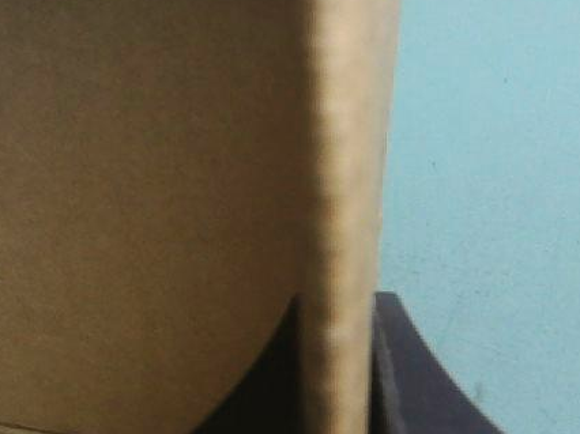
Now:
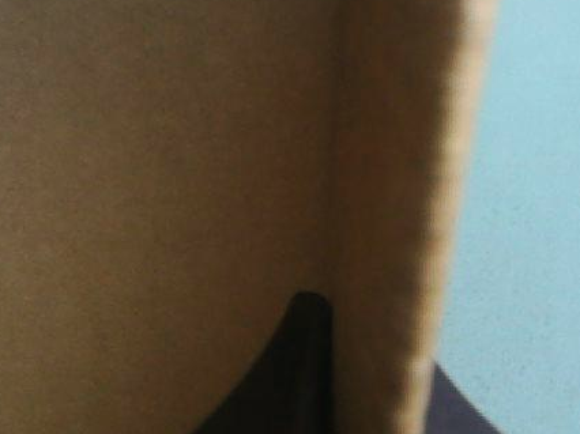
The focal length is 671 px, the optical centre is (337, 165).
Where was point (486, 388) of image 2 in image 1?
[560, 420]
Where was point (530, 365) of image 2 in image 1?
out of view
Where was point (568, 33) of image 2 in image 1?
out of view
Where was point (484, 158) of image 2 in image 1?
[552, 192]
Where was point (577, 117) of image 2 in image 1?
out of view
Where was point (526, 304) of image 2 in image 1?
out of view
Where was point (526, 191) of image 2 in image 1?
out of view
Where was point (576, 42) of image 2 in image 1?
out of view
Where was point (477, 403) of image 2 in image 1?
out of view
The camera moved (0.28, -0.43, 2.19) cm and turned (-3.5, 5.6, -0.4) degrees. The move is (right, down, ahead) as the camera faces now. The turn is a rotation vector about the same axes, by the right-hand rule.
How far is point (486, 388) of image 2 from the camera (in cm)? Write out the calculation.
In image 1: (560, 420)
Lens distortion: small
Without the rotation = (560, 420) rotated by (3.5, -5.6, 0.4) degrees = (484, 369)
Shift in y = 369 - 388 = -19 px
Pixels from centre = 369 - 165 = 204 px
Depth = (focal length · move down - pixels from centre · move ahead) / shift = (671 · (-0.43) - 204 · 2.19) / (-19) = (-288.53 - 446.76) / (-19) = -735.29 / (-19) = 38.7 cm
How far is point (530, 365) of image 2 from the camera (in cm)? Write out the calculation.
In image 1: out of view, so can't triangulate
Depth ≈ 40.5 cm
